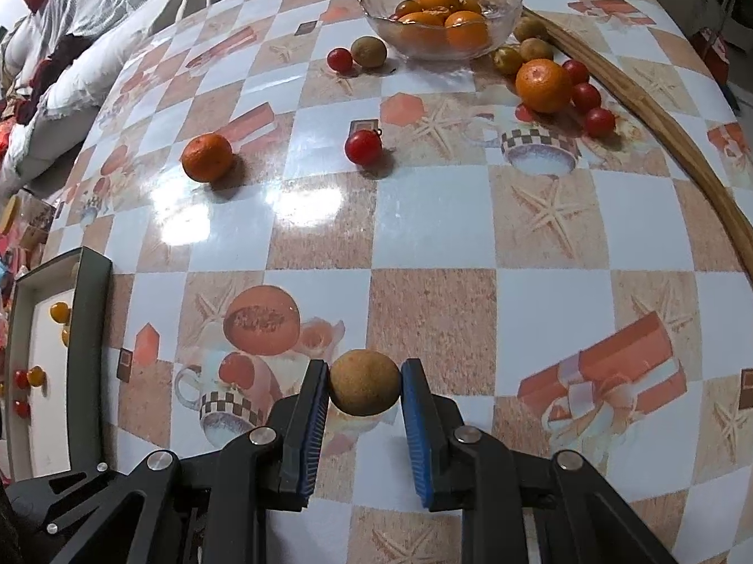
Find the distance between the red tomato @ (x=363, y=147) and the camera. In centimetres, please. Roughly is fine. 19 cm
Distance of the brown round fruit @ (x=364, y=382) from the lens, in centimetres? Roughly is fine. 11 cm
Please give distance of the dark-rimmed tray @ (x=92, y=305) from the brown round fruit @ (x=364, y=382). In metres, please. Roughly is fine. 0.26 m
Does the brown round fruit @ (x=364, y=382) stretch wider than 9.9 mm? Yes
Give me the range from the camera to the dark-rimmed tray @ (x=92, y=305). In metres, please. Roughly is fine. 0.22 m
